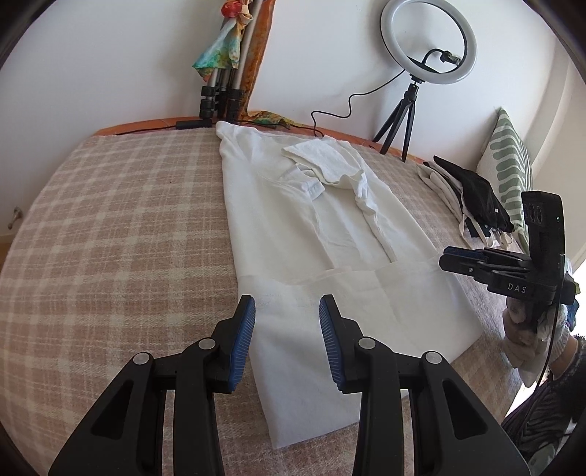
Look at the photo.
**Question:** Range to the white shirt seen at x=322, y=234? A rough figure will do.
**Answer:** About 22 cm

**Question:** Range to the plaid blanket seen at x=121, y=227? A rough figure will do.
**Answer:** About 17 cm

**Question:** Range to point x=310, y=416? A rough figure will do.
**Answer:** About 11 cm

